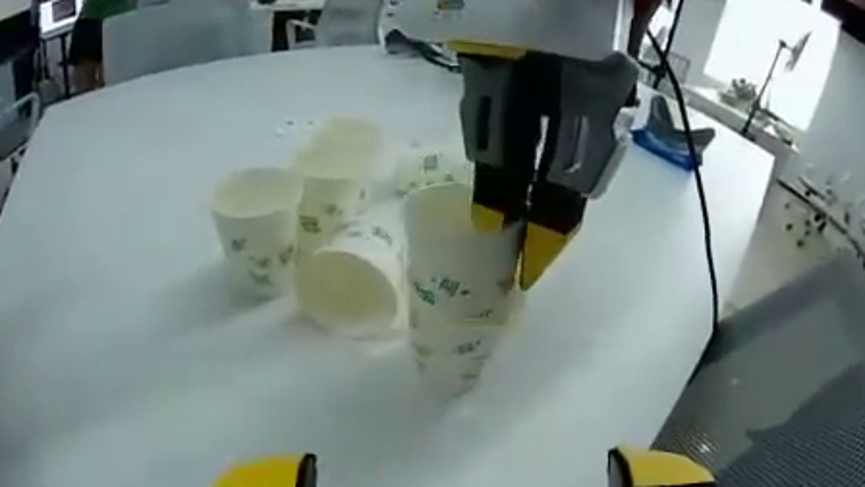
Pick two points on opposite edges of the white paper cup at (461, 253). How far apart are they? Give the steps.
Real span: about 7.1 cm
Endpoints: (461, 186), (461, 319)
Span in pixels = 319 - 186 = 133 px
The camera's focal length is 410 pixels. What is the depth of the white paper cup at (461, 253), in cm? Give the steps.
Depth = focal length * real span / span in pixels = 410 * 7.1 / 133 = 21.9 cm
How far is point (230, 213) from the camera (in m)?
0.24
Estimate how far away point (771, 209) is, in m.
3.07
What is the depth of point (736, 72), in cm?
375.8
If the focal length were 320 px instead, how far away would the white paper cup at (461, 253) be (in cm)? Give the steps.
Depth = focal length * real span / span in pixels = 320 * 7.1 / 133 = 17.1 cm
